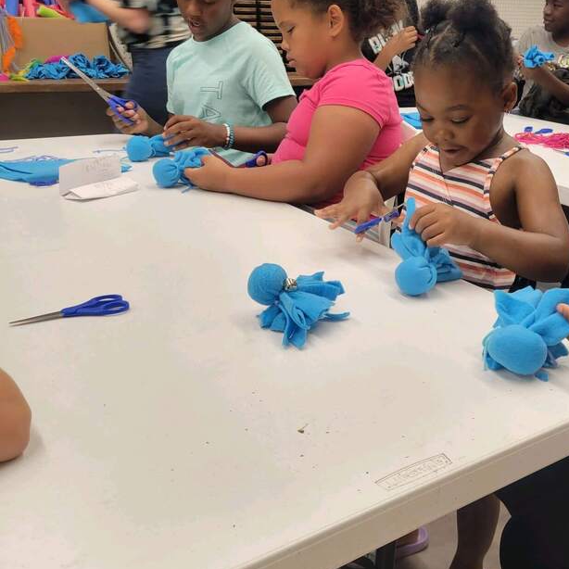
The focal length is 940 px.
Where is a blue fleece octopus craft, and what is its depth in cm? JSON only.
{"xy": [533, 329], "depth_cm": 127.2}
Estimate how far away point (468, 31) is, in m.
1.654
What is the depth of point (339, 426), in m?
1.183
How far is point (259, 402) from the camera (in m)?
1.221
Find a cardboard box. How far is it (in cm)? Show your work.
Position in the image: (60, 39)
Opposite edges: (23, 39), (107, 38)
Apparent size = √((107 - 23)² + (39 - 38)²) = 84 px
Physical size ≈ 34.8 cm
Depth = focal length × physical size / apparent size = 940 × 34.8 / 84 = 389.4 cm
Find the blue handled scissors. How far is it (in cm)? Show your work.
Position in the image: (83, 309)
Opposite edges: (9, 324), (127, 301)
Apparent size = √((127 - 9)² + (324 - 301)²) = 120 px
Physical size ≈ 18.0 cm
Depth = focal length × physical size / apparent size = 940 × 18.0 / 120 = 141.0 cm
